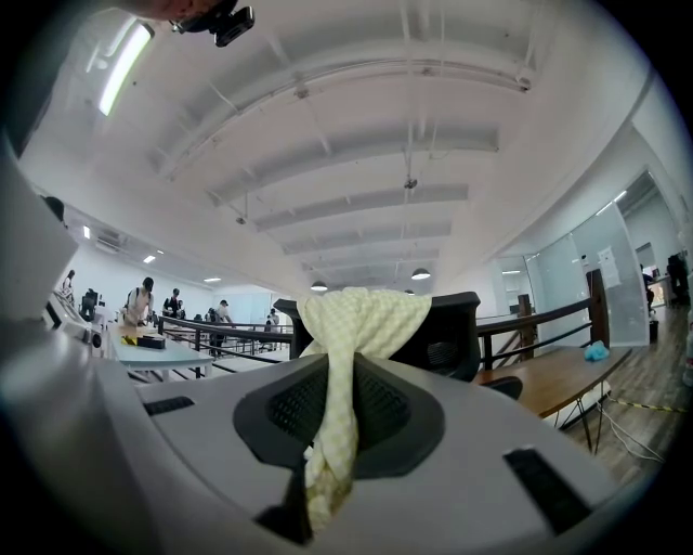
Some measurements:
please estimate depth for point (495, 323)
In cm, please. 81.5
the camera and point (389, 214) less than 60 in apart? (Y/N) N
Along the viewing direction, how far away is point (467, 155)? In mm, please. 1941
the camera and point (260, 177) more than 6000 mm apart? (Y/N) N
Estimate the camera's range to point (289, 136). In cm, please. 186.6
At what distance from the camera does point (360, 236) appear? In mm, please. 4429
